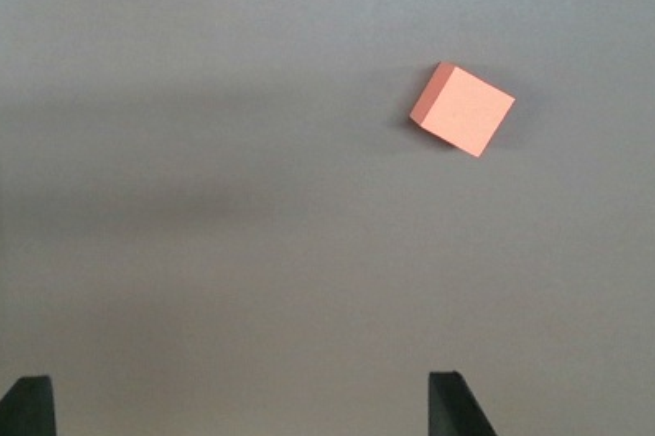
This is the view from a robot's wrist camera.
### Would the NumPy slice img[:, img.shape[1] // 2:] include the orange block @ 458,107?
yes

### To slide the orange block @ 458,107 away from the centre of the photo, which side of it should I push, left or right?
left

